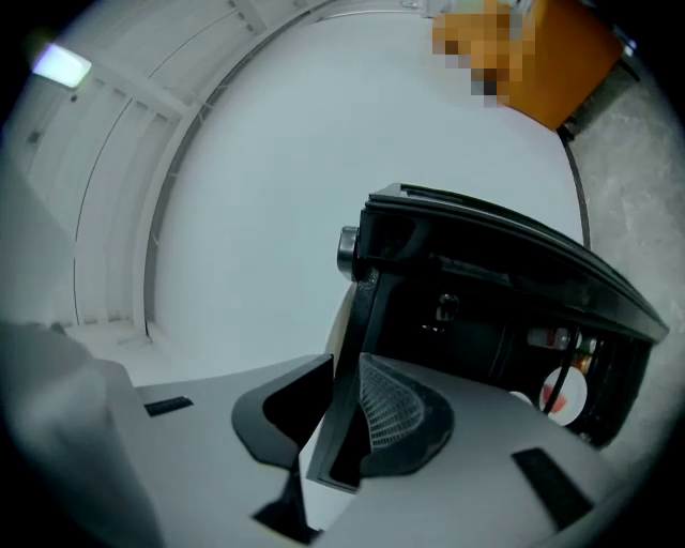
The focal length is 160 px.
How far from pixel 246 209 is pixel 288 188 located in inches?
8.82

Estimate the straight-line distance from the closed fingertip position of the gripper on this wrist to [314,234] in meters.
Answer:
0.487

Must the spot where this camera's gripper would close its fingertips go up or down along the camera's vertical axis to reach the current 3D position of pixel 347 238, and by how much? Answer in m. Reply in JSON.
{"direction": "up", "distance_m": 0.083}

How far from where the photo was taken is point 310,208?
1.803ft

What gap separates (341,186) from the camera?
0.523m

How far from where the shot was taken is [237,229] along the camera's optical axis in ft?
2.091

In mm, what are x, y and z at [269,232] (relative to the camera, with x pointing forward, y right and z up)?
(591, -293, 167)

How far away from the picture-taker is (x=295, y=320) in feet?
1.817

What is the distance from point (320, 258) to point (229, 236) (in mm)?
482

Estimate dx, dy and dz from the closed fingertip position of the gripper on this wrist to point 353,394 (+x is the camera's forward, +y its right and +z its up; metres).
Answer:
(0.041, 0.017, -0.072)

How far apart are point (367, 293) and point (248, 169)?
0.874m

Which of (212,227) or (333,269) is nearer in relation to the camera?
(333,269)

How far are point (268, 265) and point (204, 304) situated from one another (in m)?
0.491

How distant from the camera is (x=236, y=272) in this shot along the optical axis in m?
0.633

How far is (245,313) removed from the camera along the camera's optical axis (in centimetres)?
61.4

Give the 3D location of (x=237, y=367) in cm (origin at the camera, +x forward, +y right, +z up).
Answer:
(62.6, -50.8, -44.1)

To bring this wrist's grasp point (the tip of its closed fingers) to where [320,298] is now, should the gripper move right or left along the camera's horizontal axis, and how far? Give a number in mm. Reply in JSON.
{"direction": "left", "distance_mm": 71}

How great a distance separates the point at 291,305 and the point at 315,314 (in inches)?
3.76

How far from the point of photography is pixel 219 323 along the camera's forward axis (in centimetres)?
65.9

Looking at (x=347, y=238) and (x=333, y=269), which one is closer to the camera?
(x=347, y=238)

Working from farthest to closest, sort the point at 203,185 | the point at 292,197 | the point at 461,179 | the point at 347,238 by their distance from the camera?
the point at 203,185
the point at 292,197
the point at 461,179
the point at 347,238

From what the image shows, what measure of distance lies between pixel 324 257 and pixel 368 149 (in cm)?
43.3

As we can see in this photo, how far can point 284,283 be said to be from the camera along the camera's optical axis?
56.8cm

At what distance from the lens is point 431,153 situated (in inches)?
17.54

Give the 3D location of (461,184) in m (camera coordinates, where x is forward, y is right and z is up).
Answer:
(0.420, 0.387, 0.297)

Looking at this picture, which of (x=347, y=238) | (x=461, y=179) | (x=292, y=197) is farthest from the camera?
(x=292, y=197)
